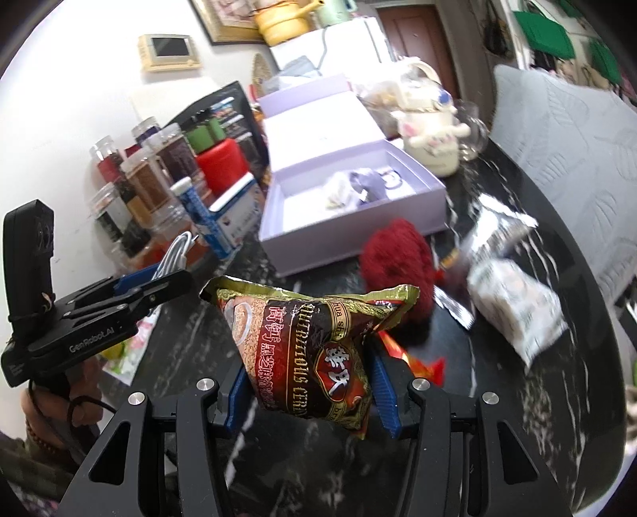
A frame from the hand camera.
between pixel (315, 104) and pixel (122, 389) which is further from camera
Pixel (315, 104)
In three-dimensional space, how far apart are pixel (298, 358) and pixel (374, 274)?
11.0 cm
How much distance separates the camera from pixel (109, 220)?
28.1 cm
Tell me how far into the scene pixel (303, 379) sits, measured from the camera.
8.3 cm
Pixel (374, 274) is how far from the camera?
17.8 cm
